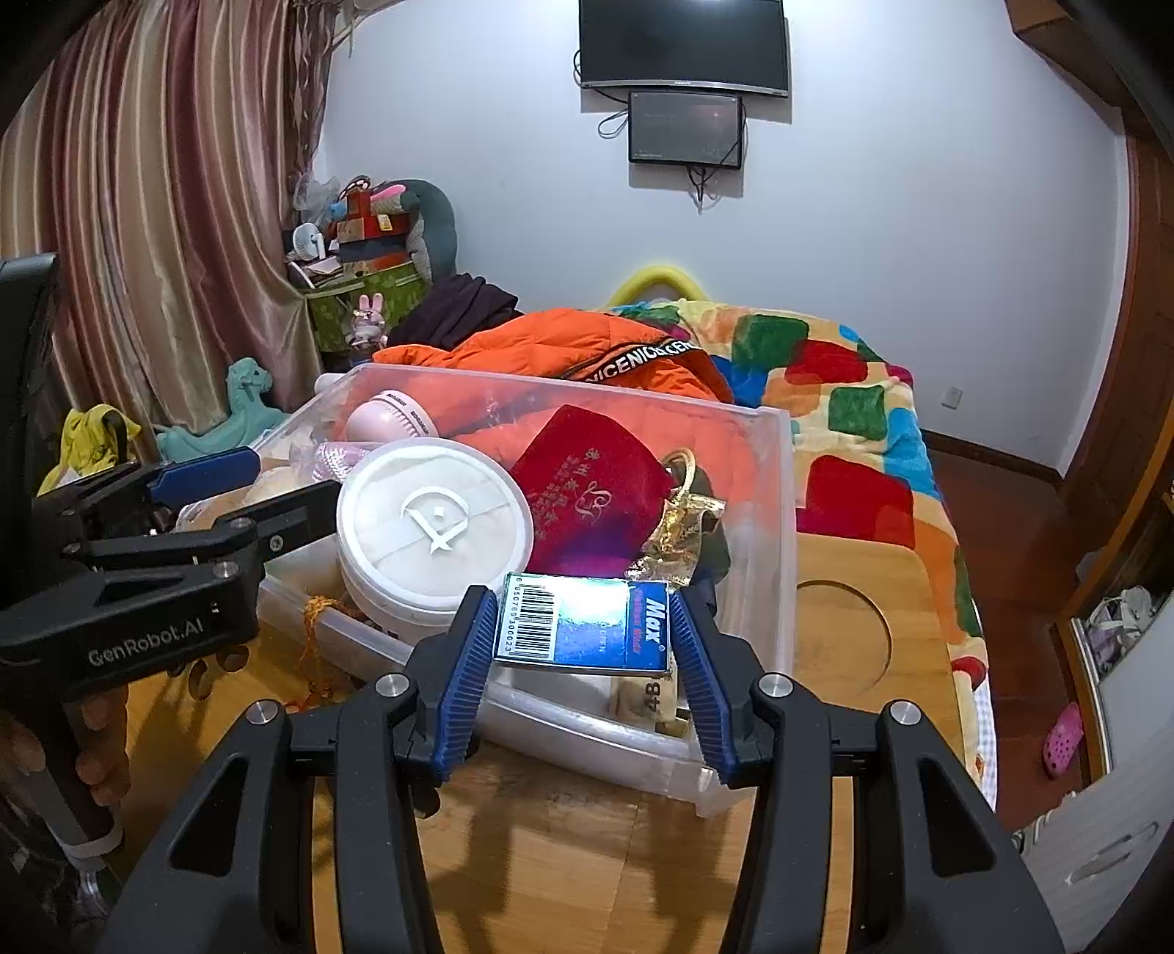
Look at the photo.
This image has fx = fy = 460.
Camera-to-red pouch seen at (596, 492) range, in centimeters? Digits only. 17
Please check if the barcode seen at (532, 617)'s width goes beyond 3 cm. No
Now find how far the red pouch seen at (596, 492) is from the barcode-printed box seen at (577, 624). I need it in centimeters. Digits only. 7
